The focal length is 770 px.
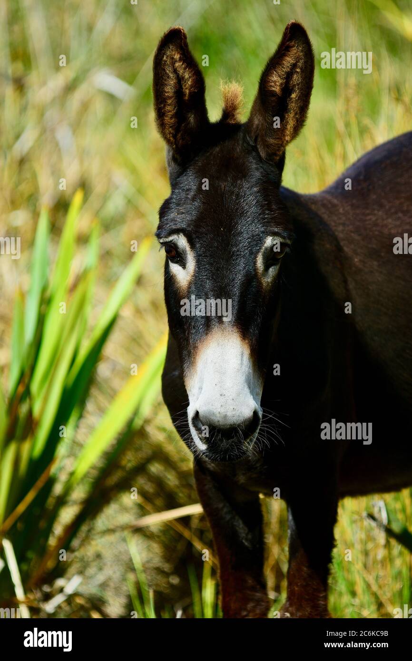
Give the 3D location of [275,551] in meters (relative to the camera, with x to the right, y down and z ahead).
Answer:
(0.43, 1.37, 4.74)

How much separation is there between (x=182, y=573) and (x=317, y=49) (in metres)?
4.76

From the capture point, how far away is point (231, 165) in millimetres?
2760

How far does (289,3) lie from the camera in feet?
24.1

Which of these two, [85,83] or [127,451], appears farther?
[85,83]

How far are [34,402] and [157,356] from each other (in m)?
0.77

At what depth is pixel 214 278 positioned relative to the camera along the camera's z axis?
251cm

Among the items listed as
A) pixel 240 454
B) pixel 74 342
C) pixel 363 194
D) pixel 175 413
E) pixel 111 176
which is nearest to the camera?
pixel 240 454

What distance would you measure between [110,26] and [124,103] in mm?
1006

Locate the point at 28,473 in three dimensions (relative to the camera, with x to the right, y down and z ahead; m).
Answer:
(-0.98, 0.79, 4.24)

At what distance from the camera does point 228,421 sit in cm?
228

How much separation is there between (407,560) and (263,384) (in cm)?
175

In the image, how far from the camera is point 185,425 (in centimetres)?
308

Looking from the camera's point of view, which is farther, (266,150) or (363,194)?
(363,194)

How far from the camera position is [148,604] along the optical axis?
15.7 ft

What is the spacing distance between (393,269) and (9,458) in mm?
2164

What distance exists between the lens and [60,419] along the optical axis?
169 inches

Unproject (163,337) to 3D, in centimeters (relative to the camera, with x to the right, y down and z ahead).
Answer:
(-26, 4, 467)

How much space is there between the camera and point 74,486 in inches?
176

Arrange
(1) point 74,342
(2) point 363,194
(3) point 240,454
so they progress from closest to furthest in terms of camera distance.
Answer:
(3) point 240,454 → (2) point 363,194 → (1) point 74,342

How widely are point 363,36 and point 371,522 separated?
14.5ft

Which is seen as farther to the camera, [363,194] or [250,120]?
[363,194]

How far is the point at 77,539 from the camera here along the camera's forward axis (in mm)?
5230
